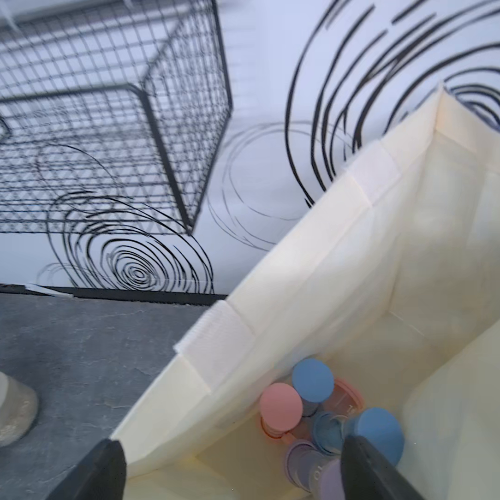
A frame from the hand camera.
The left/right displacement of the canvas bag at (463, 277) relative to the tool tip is 23 centimeters right.
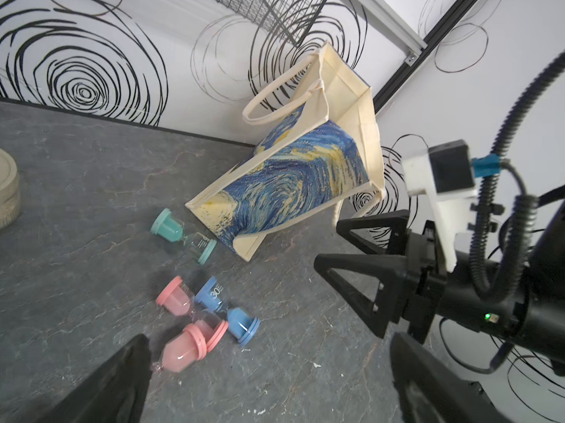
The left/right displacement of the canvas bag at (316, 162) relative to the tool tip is 7 centimeters right.
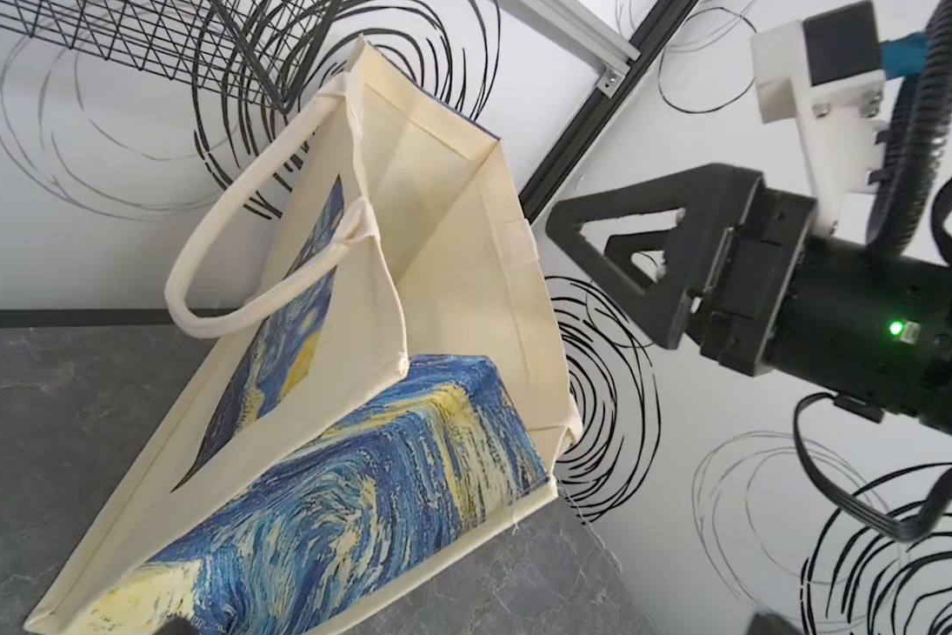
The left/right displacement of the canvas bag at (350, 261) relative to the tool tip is 6 centimeters left.
